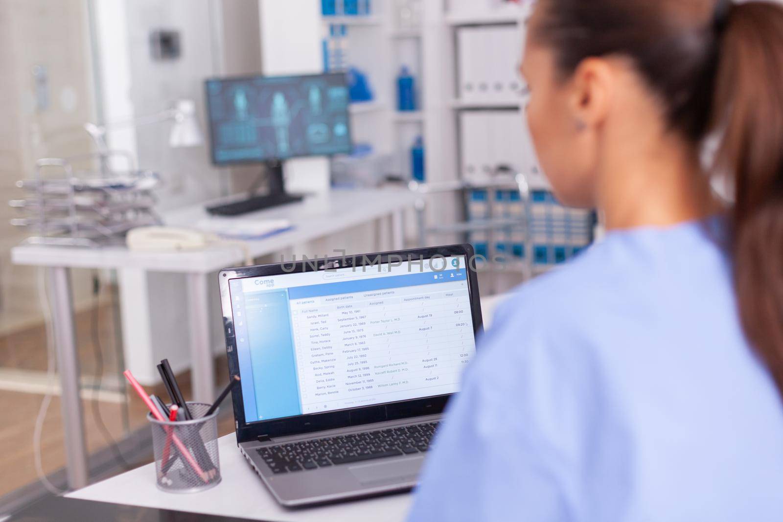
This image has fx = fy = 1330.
Query: Report the point-to-point distance between the laptop at 348,367 and the desk lamp at 174,113. I need it in metres.
Result: about 2.15m
Query: the camera and the laptop at 348,367 more than 2.9m apart?
Result: nope
Query: i need the depth for the desktop monitor at 278,118
I need it in metres.
Result: about 4.26m
Query: For the desk lamp at 174,113 and the spot at 586,429, whose distance to the camera is larger?
Result: the desk lamp at 174,113
Query: What is the true 3D distance from the desktop monitor at 278,118 to the laptop keyboard at 348,447, in metres?
Result: about 2.28m
Query: Does the gap between the lens and the laptop keyboard at 348,447 exceed 4.2m?
Result: nope
